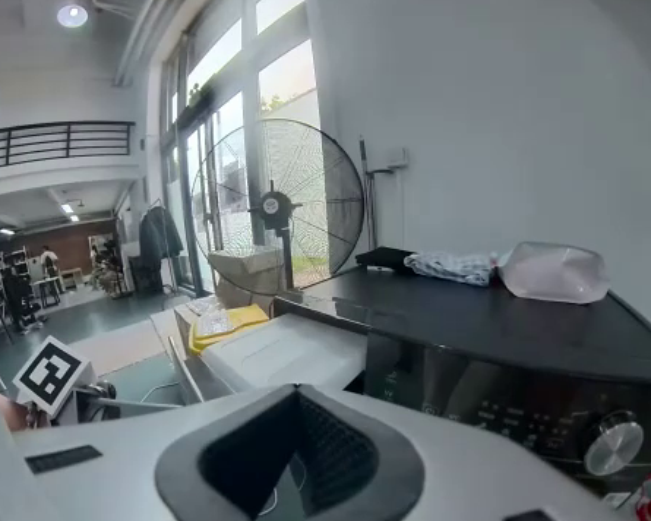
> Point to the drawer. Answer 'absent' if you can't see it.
column 272, row 349
